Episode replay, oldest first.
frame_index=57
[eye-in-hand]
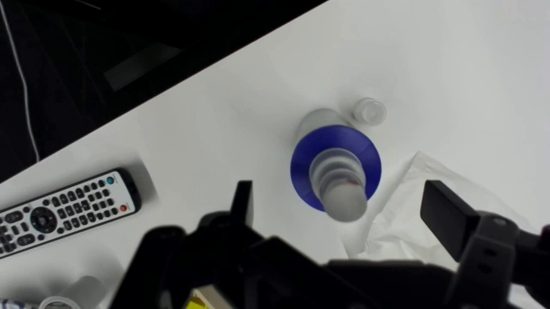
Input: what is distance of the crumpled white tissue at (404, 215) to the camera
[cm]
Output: 31.5 cm
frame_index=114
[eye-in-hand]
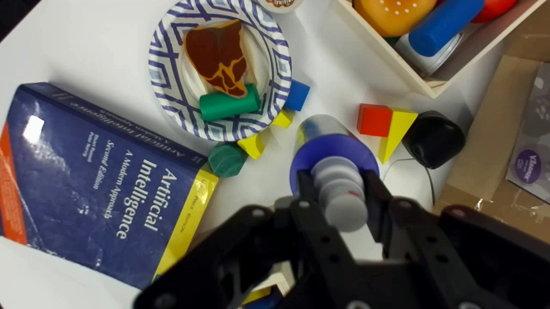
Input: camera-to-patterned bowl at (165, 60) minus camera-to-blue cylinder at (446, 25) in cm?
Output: 6.7 cm
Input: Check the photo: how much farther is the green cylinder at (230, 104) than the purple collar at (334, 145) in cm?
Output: 15.5 cm
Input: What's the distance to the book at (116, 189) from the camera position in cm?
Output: 35.9 cm
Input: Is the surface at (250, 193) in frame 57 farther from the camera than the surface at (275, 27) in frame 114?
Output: No
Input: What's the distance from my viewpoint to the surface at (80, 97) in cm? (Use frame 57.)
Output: 112.9 cm
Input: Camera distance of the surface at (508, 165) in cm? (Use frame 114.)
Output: 32.2 cm
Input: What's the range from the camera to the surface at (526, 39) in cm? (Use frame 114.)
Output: 30.5 cm
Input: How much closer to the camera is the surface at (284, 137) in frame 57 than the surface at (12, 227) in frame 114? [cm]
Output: 6.1 cm
